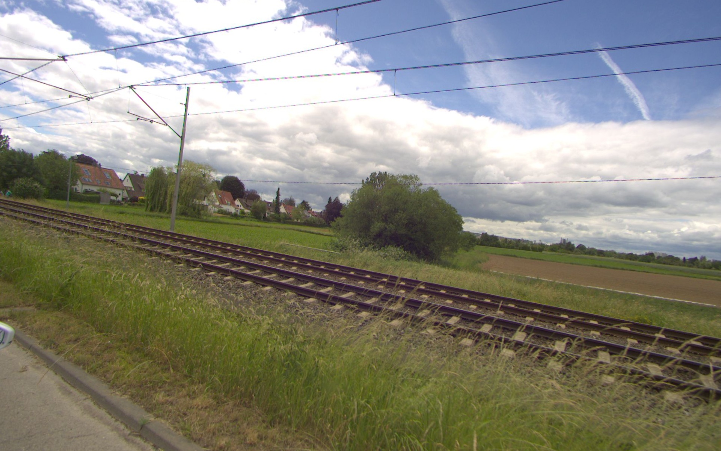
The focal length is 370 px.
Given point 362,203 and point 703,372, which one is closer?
point 703,372

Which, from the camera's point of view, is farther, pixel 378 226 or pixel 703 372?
pixel 378 226

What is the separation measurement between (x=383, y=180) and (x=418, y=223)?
10.3 m

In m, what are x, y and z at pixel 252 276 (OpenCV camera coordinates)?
(-2.65, 0.94, 8.97)

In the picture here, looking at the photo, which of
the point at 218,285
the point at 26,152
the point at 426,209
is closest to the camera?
the point at 218,285

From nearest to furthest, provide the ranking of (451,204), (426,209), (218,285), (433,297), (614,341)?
1. (614,341)
2. (218,285)
3. (433,297)
4. (426,209)
5. (451,204)

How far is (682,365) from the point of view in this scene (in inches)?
235

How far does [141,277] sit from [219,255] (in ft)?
25.5

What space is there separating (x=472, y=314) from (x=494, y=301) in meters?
3.28

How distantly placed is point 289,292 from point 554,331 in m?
5.44

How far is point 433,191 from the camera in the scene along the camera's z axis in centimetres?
3509

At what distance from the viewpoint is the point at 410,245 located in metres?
39.3

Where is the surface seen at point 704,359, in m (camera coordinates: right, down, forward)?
(6.28, 2.19, 6.80)

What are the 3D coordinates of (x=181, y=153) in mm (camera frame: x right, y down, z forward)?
(-10917, -4760, 22438)

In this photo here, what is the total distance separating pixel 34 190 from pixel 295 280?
6571 cm

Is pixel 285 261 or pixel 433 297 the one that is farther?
pixel 285 261

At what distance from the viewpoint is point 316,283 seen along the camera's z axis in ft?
32.1

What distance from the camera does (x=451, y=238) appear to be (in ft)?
122

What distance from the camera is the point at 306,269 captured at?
40.2 feet

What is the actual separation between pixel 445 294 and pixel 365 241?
2549 centimetres

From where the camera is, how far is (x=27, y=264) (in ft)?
17.9

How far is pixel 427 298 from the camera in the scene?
9.49m

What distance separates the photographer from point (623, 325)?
9.06 m
